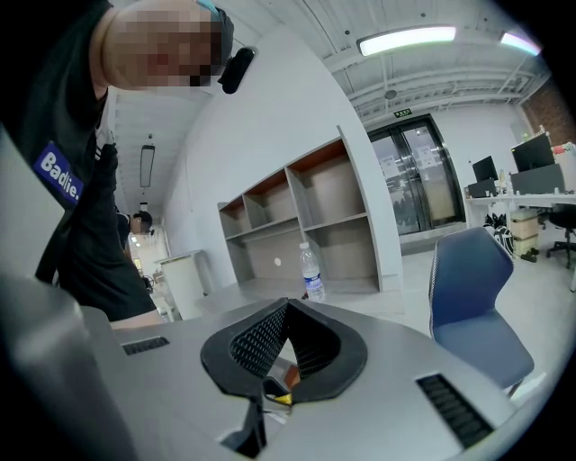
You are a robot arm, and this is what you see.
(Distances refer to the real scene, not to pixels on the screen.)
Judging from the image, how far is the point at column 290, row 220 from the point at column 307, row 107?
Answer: 23.2 inches.
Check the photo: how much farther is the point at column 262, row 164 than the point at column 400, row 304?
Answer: 18.5 inches.
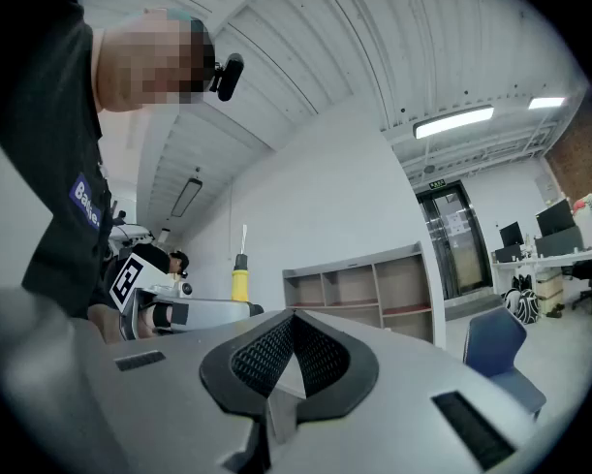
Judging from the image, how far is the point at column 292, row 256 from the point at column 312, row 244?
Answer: 8.1 inches.
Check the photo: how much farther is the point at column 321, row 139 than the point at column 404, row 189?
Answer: 18.5 inches.
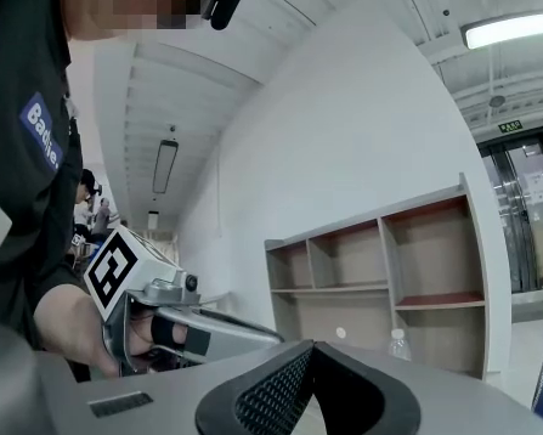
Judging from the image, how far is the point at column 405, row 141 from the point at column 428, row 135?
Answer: 3.4 inches.
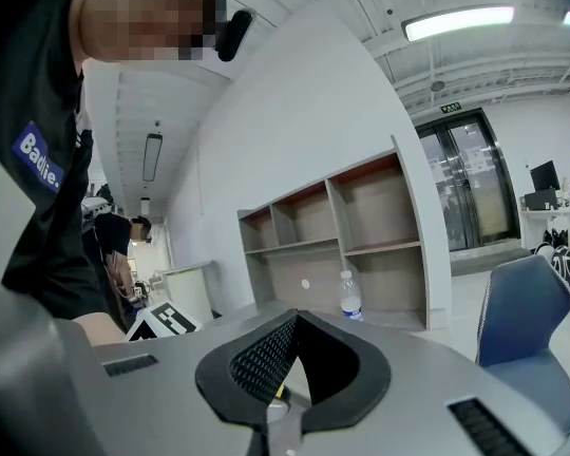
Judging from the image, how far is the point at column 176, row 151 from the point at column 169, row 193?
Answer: 61.6 inches.
